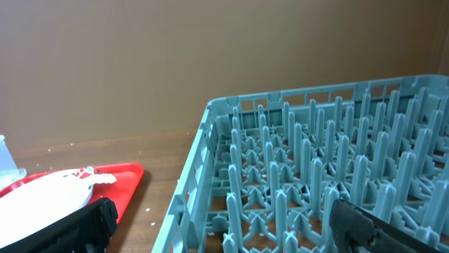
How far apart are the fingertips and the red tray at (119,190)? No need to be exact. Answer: 40 cm
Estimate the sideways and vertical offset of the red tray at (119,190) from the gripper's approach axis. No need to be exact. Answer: left: 20 cm, then down: 22 cm
